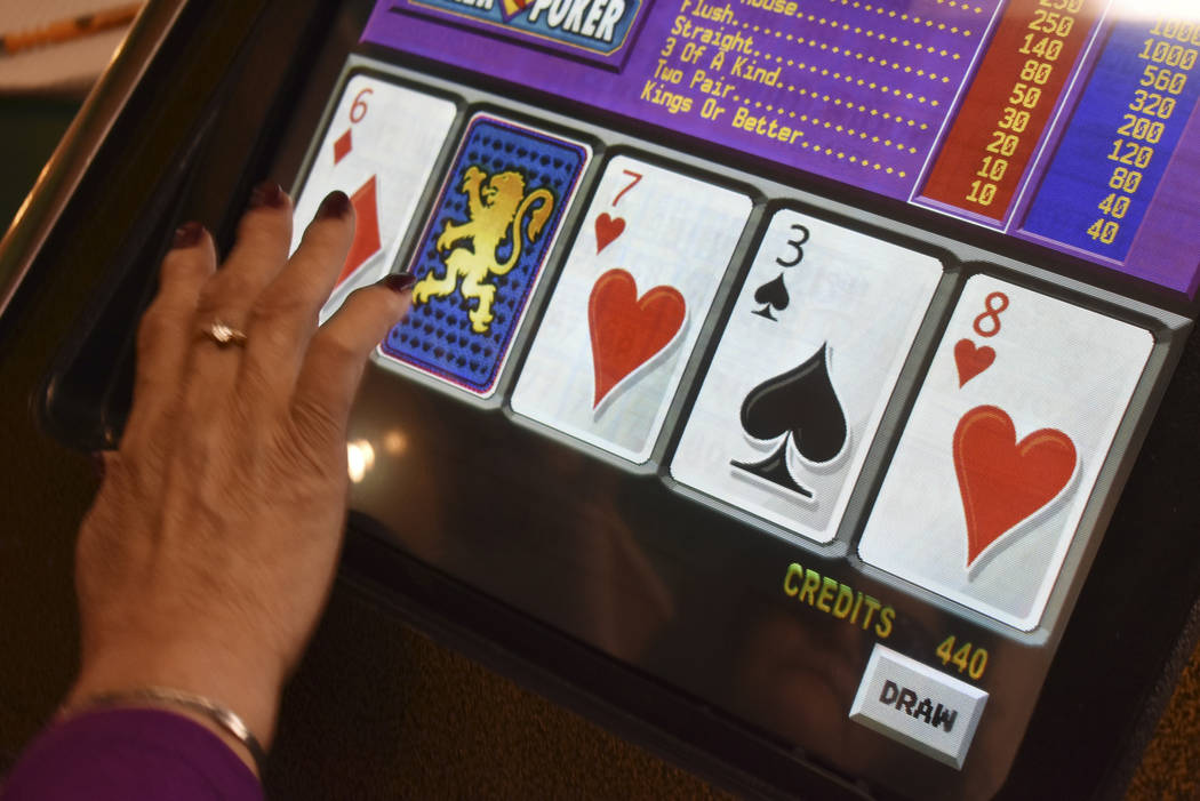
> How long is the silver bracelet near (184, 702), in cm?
6.0 centimetres
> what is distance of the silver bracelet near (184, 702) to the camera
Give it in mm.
389 millimetres
